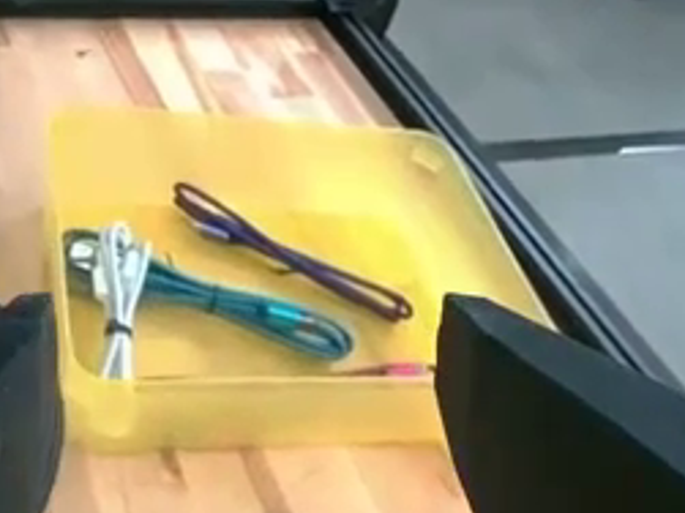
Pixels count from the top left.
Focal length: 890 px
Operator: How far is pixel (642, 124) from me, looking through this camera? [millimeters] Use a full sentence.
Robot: Looking through the camera, pixel (642, 124) is about 2714 mm away.
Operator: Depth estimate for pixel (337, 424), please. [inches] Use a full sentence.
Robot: The depth of pixel (337, 424) is 17.4 in.
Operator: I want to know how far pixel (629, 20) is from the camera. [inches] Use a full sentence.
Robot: Measured from the camera, pixel (629, 20) is 125.0 in away.
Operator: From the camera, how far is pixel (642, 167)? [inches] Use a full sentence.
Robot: Pixel (642, 167) sits 100.2 in from the camera.
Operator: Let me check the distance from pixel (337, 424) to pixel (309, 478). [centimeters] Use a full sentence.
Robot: The 3D distance between pixel (337, 424) and pixel (309, 478) comes to 3.0 cm.
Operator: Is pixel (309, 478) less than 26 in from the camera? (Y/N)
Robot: Y
